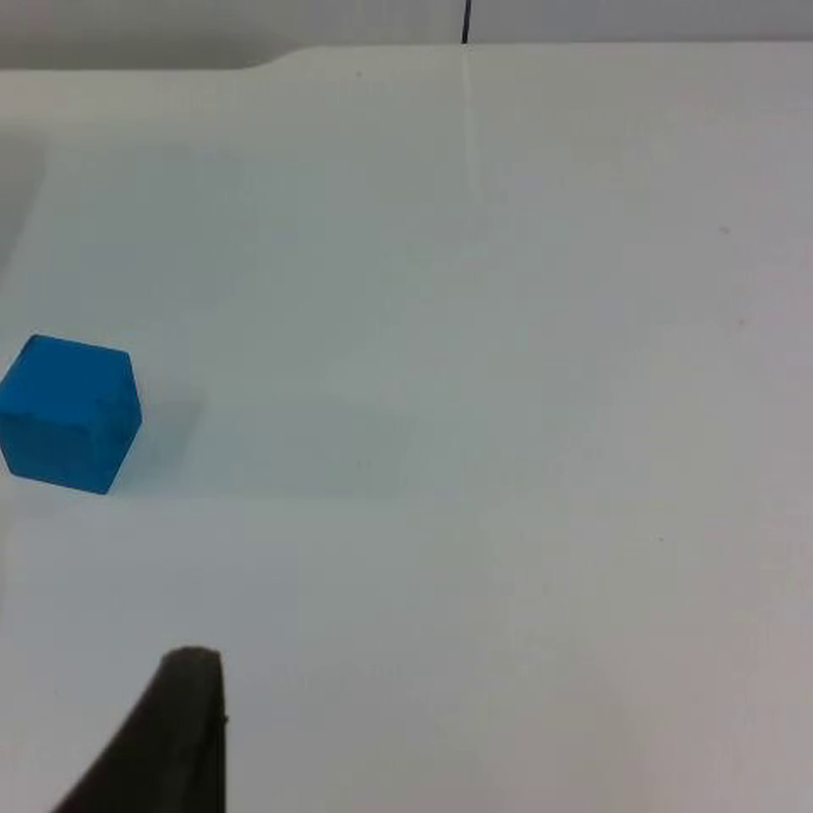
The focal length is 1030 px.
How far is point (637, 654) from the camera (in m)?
0.42
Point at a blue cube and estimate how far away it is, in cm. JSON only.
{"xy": [65, 414], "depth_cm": 45.0}
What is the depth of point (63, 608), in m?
0.44
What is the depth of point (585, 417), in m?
0.50
